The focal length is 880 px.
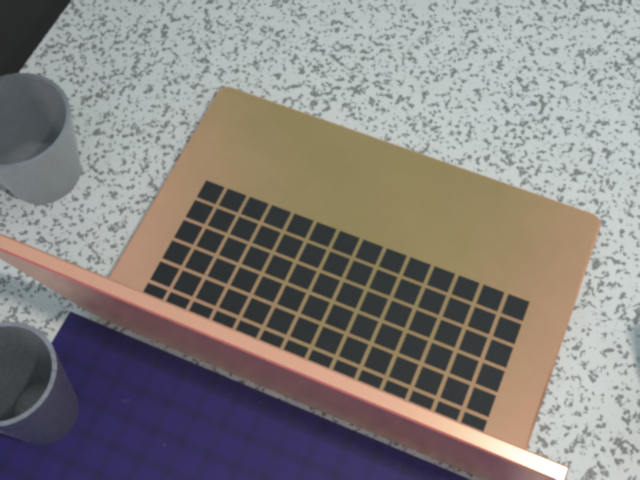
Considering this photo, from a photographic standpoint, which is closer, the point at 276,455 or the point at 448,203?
the point at 276,455

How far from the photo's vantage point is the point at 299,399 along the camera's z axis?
1.944 ft

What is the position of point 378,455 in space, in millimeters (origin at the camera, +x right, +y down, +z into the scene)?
(40, 148, 600)

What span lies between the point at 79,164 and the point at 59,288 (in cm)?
19.0

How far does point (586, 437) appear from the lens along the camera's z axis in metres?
0.602

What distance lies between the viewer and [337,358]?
2.031ft

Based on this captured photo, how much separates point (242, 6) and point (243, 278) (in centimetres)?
27.2

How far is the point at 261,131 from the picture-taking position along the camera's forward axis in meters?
0.706

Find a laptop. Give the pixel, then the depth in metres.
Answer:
(351, 281), 0.645 metres

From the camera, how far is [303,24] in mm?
770

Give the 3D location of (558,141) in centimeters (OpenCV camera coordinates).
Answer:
(19.3, -8.0, 70.9)

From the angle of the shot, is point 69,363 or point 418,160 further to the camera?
point 418,160

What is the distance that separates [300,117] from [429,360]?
0.227 metres

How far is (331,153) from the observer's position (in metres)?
0.695

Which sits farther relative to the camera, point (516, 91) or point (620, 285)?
point (516, 91)

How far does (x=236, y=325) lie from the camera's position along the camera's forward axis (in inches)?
24.88

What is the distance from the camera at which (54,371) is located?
540mm

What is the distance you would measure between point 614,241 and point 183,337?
35.2cm
